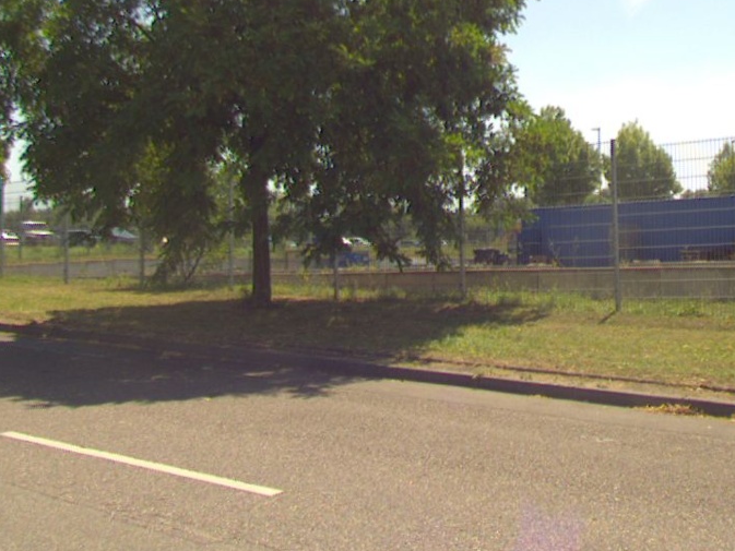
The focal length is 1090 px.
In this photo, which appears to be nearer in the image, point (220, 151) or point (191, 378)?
point (191, 378)

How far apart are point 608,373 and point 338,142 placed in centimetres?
605

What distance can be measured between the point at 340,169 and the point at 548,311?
3.09 metres

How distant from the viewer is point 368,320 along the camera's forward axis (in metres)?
13.7

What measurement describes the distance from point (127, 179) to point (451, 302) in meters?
4.86

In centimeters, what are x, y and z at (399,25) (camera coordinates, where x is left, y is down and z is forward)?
(-37, -279, 1237)

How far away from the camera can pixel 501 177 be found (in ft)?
46.5

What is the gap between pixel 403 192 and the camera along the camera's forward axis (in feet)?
43.2

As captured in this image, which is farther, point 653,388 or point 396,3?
point 396,3

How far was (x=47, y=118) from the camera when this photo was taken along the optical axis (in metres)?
13.5

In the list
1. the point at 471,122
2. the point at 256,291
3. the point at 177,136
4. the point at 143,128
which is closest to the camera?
the point at 143,128

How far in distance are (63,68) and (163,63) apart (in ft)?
4.41

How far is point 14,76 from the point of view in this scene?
14.1 m

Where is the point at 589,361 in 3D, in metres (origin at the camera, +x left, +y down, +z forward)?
(-2.02, 0.76, 9.77)

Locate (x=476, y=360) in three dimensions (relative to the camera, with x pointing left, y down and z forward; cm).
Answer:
(-105, 77, 1028)

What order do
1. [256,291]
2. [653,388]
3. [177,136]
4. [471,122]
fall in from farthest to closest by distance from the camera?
[256,291] > [471,122] > [177,136] > [653,388]

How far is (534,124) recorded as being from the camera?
14.0 metres

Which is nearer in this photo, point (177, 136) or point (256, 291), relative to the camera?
point (177, 136)

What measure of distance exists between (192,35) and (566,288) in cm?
654

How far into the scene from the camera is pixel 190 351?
489 inches

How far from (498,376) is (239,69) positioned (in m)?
4.52

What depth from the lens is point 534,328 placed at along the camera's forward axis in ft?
40.2

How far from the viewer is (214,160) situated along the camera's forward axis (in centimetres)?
1398
